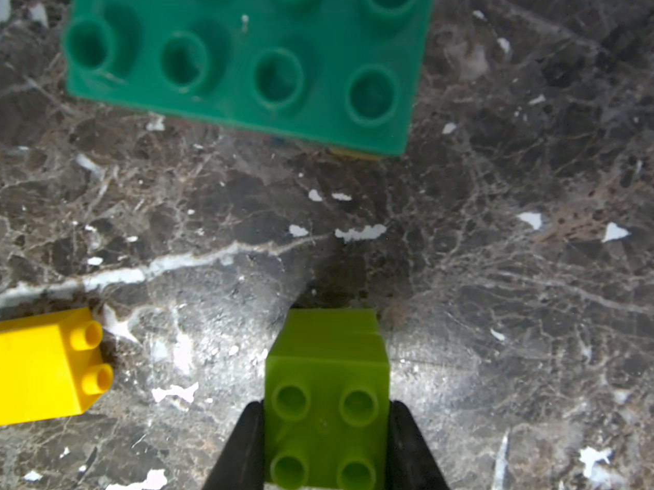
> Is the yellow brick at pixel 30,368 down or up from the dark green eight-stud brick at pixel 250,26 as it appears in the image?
down
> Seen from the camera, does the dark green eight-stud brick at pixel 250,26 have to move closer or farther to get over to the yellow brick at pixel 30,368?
farther
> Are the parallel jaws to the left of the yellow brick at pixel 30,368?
nope
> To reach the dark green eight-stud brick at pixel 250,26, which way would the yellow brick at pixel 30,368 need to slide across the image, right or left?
right
